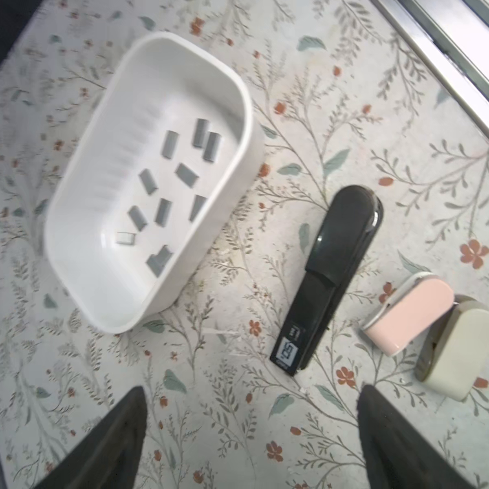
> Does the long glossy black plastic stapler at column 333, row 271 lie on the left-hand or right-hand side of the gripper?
right
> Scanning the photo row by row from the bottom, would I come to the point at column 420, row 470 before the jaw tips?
yes
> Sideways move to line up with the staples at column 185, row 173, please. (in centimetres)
6.7 left
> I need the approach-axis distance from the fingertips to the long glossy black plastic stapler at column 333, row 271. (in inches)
4.0
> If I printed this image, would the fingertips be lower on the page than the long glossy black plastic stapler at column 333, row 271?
yes
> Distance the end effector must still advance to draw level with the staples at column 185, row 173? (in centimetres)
23.8
